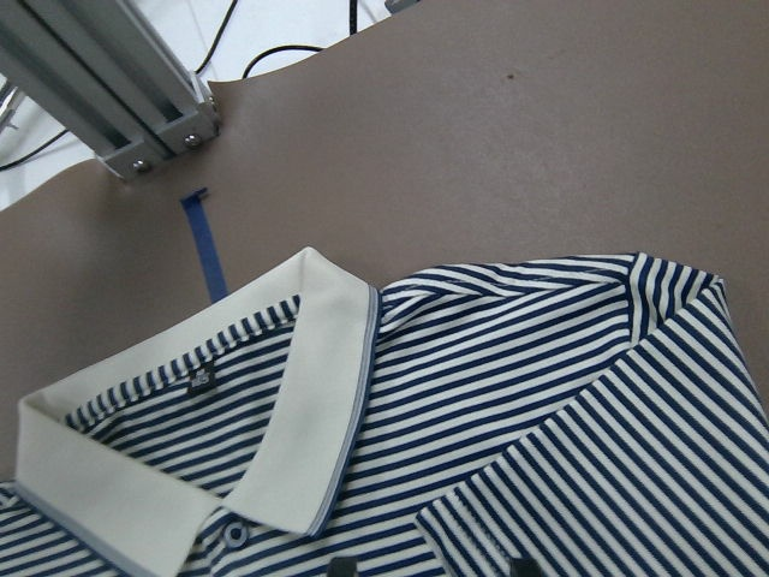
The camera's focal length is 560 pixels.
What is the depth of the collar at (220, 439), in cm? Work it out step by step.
Physical size ≈ 16.1 cm
Opposite edges: (61, 523), (370, 360)
Size in the image = √((370 − 61)² + (523 − 360)²) = 349 px
Depth = focal length × physical size ÷ size in the image = 560 × 16.1 ÷ 349 = 25.8 cm
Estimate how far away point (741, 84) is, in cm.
26.7
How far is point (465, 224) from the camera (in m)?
0.273
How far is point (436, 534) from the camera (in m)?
0.224
